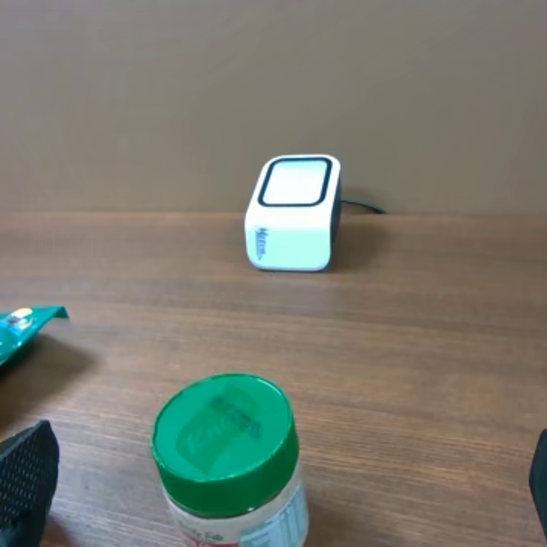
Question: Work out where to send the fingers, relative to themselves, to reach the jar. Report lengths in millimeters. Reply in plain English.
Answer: Reaching the jar means the fingers travel 29 mm to the left, 86 mm down and 81 mm forward.

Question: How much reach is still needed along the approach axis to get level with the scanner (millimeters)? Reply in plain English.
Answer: In the pointing direction, the distance still to close between the jaws and the scanner is 409 mm.

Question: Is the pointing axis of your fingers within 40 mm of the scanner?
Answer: nope

